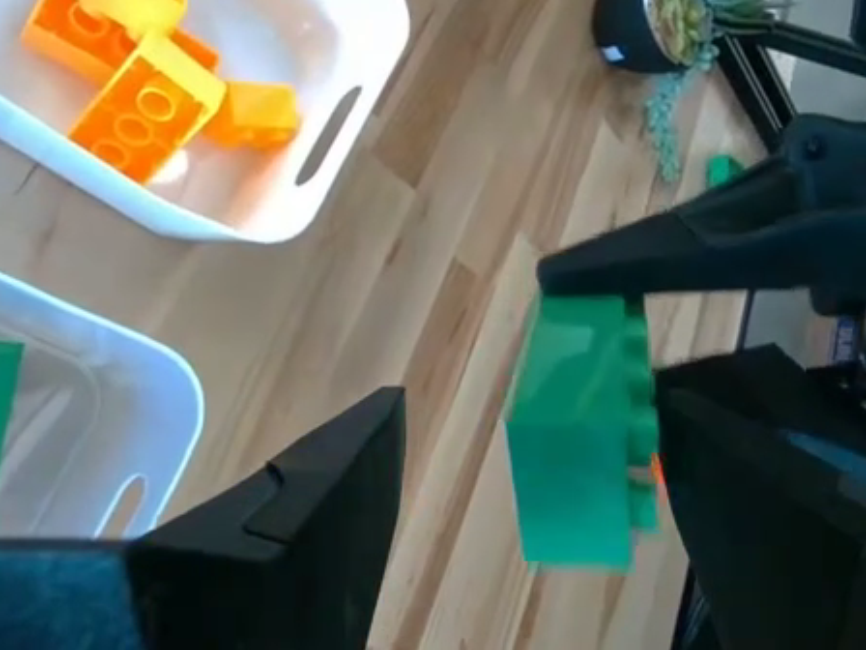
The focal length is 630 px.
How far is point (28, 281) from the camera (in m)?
0.25
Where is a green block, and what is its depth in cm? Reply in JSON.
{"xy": [582, 414], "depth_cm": 10.2}
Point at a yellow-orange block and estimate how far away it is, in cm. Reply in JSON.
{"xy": [157, 103], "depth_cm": 23.3}
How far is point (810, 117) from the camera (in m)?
0.15
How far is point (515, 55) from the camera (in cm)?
45.3
